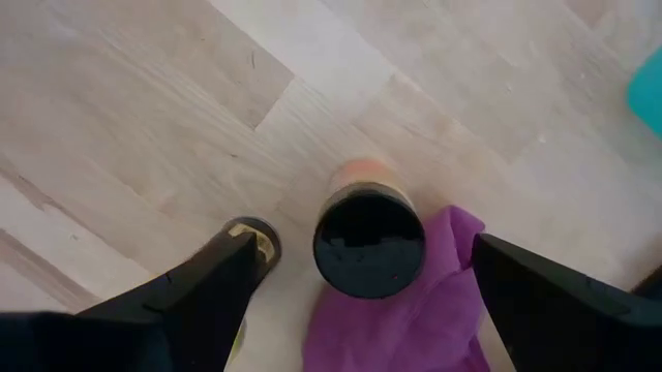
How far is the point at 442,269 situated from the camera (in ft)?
0.63

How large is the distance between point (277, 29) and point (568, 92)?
0.20 metres

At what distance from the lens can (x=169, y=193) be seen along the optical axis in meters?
0.25

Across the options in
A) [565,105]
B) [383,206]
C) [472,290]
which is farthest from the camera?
[565,105]

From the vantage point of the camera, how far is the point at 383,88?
0.737 ft

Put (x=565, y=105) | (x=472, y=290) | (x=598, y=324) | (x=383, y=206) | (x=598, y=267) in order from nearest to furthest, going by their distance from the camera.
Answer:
(x=598, y=324), (x=383, y=206), (x=472, y=290), (x=565, y=105), (x=598, y=267)

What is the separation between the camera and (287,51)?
0.22 meters

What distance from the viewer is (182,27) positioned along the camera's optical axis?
0.22 meters

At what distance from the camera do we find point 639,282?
0.24 m

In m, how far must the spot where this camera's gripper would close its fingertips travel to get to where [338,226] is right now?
0.02

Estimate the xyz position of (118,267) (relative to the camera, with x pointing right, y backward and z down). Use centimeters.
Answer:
(-16.9, -26.1, 6.2)

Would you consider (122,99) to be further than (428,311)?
Yes

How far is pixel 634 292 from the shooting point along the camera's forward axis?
0.789ft

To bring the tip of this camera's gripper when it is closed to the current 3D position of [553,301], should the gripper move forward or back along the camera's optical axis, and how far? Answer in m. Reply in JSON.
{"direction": "back", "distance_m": 0.039}

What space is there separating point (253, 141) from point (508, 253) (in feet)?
0.61

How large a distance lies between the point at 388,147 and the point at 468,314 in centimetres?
11.7

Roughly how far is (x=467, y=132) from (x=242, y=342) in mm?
233

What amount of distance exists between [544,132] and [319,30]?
166mm

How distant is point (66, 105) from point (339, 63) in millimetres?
197

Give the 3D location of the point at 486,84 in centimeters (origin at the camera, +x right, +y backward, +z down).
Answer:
(10.1, -22.1, -6.9)

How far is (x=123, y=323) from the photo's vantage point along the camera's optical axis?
0.05 m

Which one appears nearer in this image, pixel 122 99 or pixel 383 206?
pixel 383 206

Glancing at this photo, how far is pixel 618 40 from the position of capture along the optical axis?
21.2 cm

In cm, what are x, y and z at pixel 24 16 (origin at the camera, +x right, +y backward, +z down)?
(-21.0, -22.6, -11.7)

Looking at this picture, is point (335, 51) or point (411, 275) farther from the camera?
point (335, 51)

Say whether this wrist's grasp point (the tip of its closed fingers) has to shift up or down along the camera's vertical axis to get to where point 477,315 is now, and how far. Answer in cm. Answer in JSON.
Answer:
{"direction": "down", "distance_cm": 5.9}

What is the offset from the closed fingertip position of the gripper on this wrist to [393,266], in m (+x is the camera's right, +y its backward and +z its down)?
(0.012, -0.018, 0.011)
